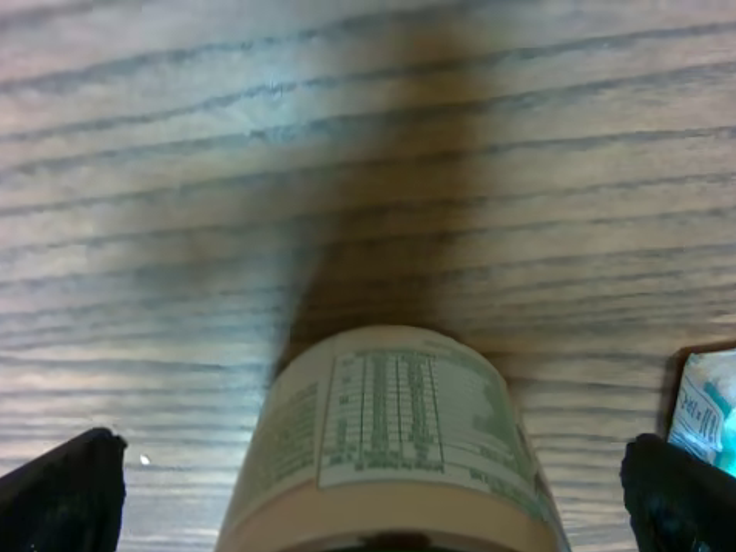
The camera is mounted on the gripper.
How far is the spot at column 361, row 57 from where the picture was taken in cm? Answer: Approx. 9.6 centimetres.
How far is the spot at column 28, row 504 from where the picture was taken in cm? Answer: Approx. 6.9 centimetres.
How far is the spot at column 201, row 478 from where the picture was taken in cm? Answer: Approx. 14.6 centimetres.
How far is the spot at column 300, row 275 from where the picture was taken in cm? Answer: Approx. 11.7 centimetres.
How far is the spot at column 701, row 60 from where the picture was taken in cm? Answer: Approx. 9.4 centimetres.
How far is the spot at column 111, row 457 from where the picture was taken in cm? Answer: Approx. 9.0 centimetres.
